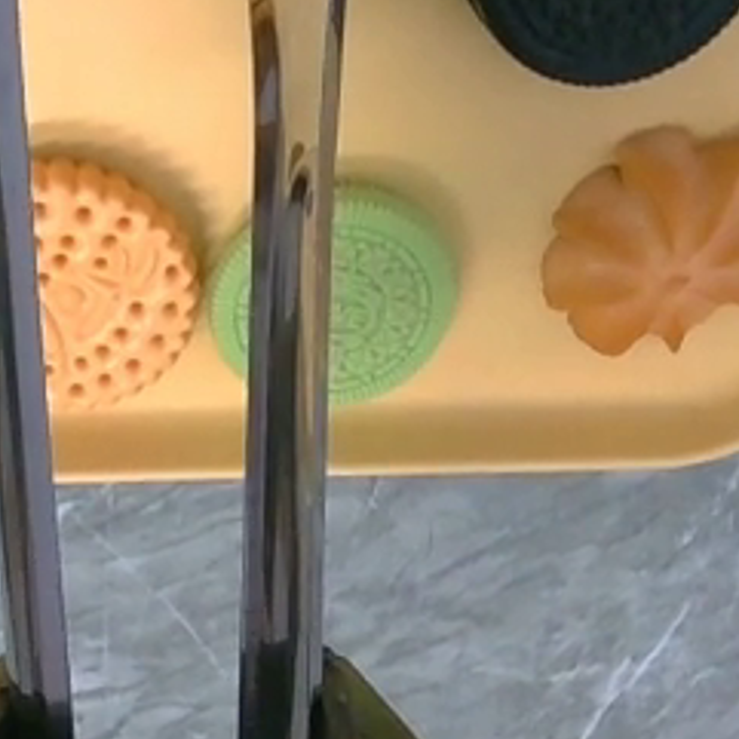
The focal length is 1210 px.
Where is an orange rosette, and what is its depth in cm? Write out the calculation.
Pixel: (670, 237)
Endpoints: (615, 147), (711, 314)
Span in the image = sqrt((711 - 615)^2 + (314 - 147)^2) = 193 px
Actual span ≈ 3.5 cm
Distance = focal length * actual span / span in the image = 1210 * 3.5 / 193 = 21.9 cm
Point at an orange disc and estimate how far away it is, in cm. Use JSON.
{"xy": [96, 277], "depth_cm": 20.6}
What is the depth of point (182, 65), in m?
0.19
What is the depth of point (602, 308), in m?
0.22
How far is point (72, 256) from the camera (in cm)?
20.3
